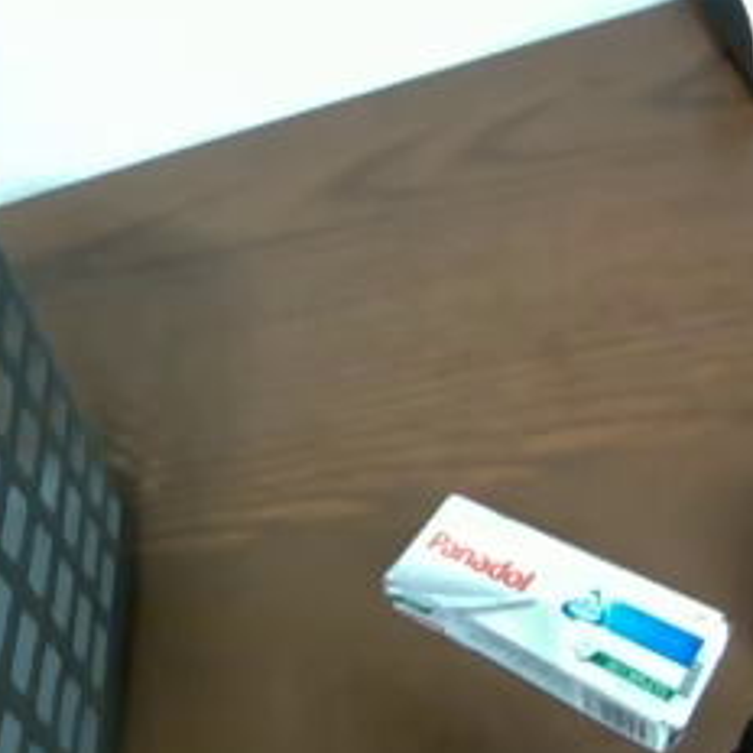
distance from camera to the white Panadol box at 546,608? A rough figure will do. 39cm
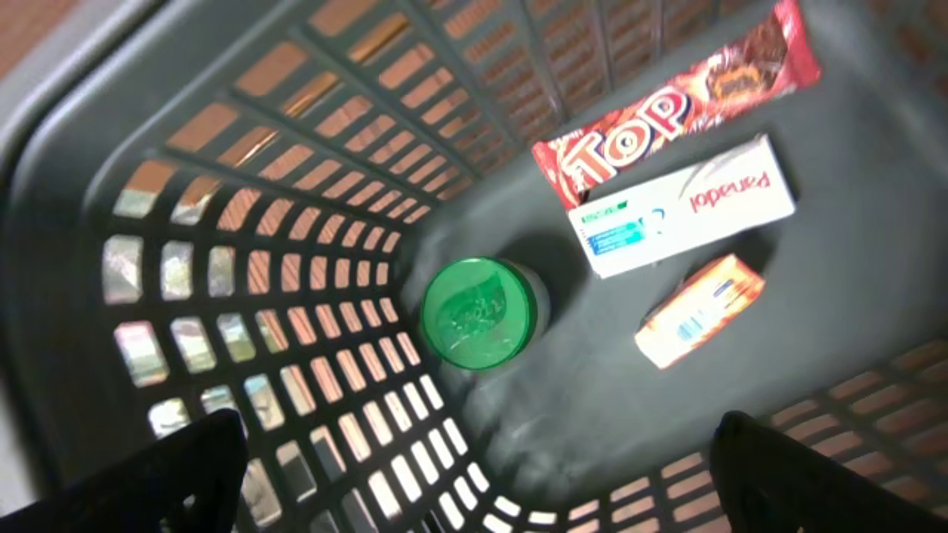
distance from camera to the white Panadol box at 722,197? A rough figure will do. 29cm
